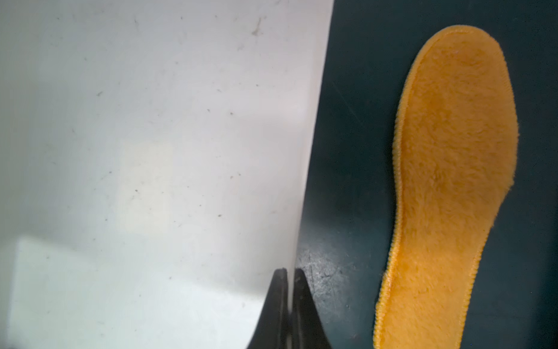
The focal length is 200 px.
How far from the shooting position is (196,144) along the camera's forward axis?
121mm

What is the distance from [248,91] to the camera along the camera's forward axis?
0.120 m

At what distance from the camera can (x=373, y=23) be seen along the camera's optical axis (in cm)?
14.0

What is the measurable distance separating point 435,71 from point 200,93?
0.515 ft

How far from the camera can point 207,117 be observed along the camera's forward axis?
4.73 inches

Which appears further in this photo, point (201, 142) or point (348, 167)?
point (348, 167)

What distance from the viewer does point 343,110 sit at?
141mm

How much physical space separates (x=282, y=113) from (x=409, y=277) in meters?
0.140

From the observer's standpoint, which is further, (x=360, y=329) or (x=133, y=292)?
(x=360, y=329)

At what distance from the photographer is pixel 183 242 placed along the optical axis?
12.4cm

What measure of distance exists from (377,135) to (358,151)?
0.017 meters

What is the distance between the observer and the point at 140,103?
4.77 inches

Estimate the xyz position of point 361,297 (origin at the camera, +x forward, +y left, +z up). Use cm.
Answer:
(15.4, -6.3, -8.6)

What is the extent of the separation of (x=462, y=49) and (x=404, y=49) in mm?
37

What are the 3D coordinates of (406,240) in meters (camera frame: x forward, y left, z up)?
(0.143, -0.091, -0.044)

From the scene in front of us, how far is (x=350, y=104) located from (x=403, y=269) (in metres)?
0.116

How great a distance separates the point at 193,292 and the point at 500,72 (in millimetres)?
242

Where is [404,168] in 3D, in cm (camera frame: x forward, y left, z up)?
(13.9, -8.7, 0.4)

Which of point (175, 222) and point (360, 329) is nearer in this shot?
point (175, 222)

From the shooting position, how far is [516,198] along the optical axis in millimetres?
137

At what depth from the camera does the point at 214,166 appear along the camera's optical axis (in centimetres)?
12.1
